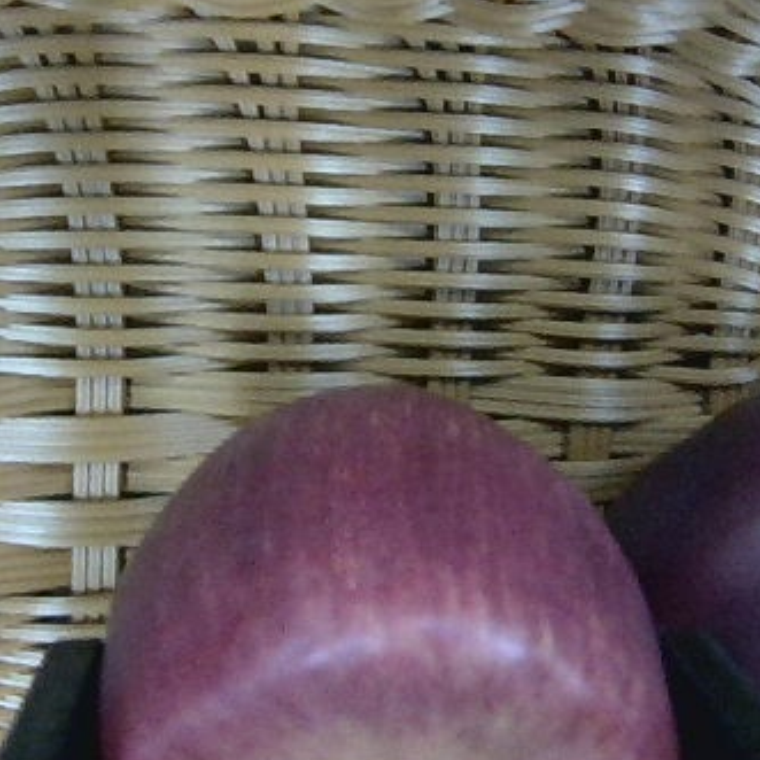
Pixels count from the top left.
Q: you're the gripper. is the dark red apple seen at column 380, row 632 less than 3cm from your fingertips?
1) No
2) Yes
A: 1
